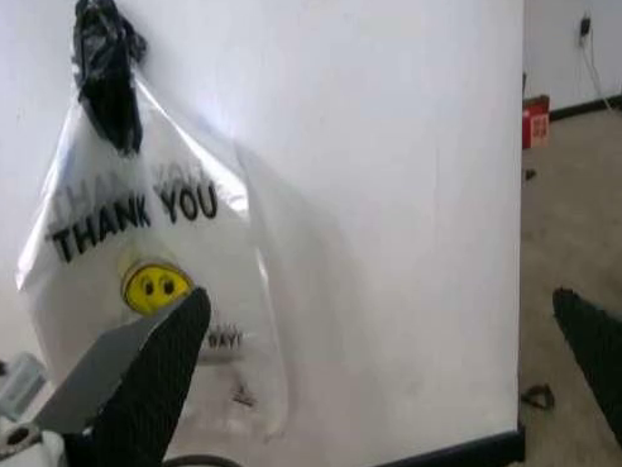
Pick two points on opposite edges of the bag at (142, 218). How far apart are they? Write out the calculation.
Real size ≈ 24.9 cm
Edge pixels: (27, 241), (247, 199)
Size in pixels = sqrt((247 - 27)^2 + (241 - 199)^2) = 224 px
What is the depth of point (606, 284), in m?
1.14
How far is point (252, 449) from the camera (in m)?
0.66
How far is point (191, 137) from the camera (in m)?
0.47
